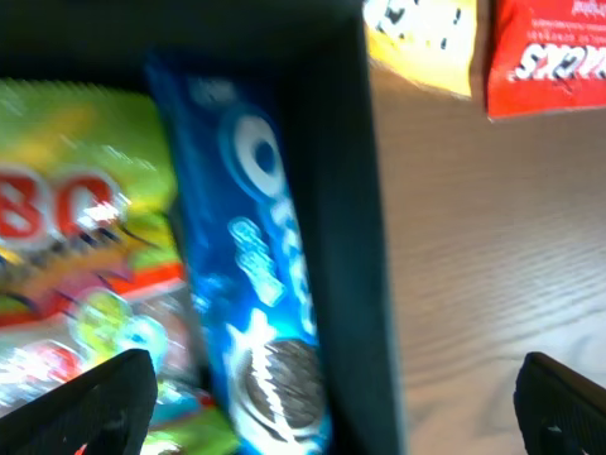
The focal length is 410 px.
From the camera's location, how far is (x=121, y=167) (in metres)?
0.142

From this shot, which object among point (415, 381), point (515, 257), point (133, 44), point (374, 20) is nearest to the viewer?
point (133, 44)

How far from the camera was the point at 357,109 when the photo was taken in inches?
4.90

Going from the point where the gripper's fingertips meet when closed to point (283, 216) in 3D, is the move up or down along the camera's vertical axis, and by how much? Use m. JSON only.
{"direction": "up", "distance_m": 0.038}

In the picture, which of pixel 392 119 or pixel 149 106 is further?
pixel 392 119

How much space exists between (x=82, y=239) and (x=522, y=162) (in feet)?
0.821

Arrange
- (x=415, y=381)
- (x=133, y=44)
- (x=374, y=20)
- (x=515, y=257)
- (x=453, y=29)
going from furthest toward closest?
1. (x=515, y=257)
2. (x=415, y=381)
3. (x=453, y=29)
4. (x=374, y=20)
5. (x=133, y=44)

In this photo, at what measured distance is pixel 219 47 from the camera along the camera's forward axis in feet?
0.439

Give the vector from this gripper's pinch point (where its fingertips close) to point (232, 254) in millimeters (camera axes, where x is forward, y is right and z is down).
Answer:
(51, -30, -24)

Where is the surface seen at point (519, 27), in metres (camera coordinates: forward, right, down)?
(0.221, 0.122, -0.113)

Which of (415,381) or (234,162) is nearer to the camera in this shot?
(234,162)

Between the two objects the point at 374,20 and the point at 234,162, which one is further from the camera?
the point at 374,20

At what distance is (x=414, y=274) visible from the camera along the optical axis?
23.3cm

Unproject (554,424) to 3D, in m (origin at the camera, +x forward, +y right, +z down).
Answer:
(0.075, 0.049, 0.038)

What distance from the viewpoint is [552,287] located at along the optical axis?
285 millimetres

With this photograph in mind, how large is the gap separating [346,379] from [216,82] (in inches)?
4.78

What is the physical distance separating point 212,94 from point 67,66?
0.148 feet

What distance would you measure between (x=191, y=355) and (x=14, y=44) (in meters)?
0.121

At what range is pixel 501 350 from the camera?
270 millimetres

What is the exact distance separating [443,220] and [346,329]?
0.113 metres

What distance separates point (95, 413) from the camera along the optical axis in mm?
77

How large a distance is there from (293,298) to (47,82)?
4.24 inches

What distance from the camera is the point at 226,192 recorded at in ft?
0.470

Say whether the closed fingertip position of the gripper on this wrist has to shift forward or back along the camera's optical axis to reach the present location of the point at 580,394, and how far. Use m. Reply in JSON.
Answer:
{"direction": "back", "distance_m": 0.027}

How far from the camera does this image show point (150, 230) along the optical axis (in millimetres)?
155

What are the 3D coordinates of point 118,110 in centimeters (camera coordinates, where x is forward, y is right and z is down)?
(13.9, -6.1, -3.9)

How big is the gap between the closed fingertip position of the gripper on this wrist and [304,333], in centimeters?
6.7
